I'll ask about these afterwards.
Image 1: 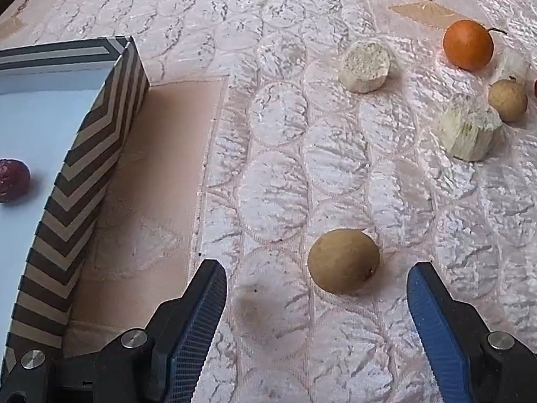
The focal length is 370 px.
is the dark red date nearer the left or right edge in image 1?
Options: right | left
left
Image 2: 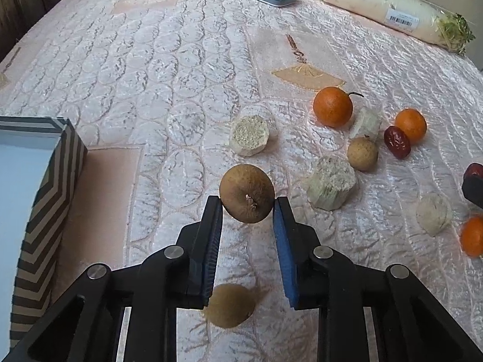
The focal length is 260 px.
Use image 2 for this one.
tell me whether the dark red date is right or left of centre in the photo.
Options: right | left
right
